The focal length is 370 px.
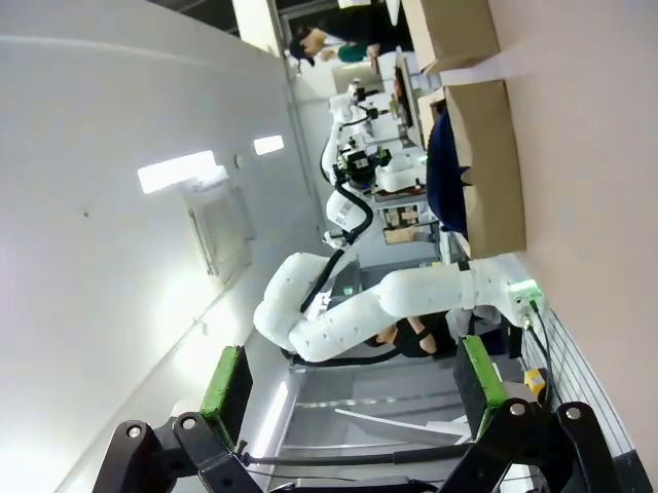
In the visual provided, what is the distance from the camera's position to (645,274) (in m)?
0.193

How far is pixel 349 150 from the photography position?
0.999 metres

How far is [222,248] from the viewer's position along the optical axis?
3068 mm

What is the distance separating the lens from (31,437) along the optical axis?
3.686 ft

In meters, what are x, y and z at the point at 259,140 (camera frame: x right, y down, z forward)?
(-0.796, -1.311, 4.099)

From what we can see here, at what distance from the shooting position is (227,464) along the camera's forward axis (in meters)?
0.082

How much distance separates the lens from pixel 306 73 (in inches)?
206.17

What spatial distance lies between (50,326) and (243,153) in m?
2.680

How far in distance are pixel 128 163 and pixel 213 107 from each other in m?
1.353

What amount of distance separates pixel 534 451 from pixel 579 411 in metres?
0.018

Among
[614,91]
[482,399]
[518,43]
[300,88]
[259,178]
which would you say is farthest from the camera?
[300,88]

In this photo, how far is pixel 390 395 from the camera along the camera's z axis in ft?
13.779

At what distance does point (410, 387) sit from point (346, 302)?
12.347ft

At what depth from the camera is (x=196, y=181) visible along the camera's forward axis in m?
2.795

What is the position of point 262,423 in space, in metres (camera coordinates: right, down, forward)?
(-0.655, 1.668, 3.393)

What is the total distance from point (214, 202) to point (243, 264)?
26.87 inches

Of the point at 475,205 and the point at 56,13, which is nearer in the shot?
the point at 475,205

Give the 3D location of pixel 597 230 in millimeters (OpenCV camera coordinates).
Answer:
(229, -21, 261)

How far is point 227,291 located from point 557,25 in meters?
3.082

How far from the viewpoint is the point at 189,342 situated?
2469mm

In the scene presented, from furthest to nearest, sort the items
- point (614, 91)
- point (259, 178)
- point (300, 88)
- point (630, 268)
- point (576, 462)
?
point (300, 88)
point (259, 178)
point (630, 268)
point (614, 91)
point (576, 462)

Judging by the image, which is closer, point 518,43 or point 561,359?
point 518,43

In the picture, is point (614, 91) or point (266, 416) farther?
point (266, 416)
